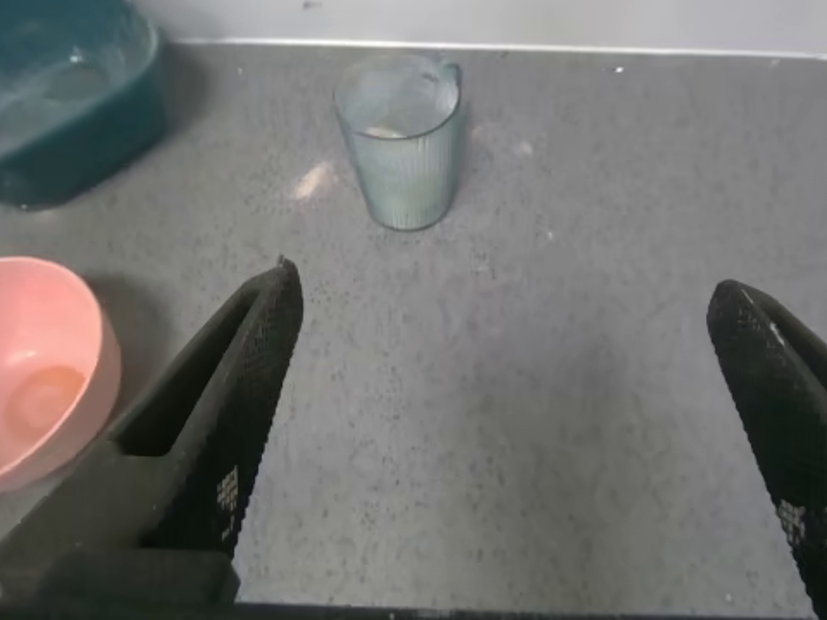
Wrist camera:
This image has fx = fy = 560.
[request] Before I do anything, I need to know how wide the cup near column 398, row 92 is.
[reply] I'd say 7.7 cm.
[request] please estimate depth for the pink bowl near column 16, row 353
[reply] Its depth is about 37.5 cm.
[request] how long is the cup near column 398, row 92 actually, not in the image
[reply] I'd put the cup near column 398, row 92 at 12.3 cm.
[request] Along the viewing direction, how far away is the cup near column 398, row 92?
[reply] Roughly 39.1 cm.
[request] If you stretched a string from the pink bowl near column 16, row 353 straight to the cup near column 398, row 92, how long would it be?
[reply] approx 31.6 cm
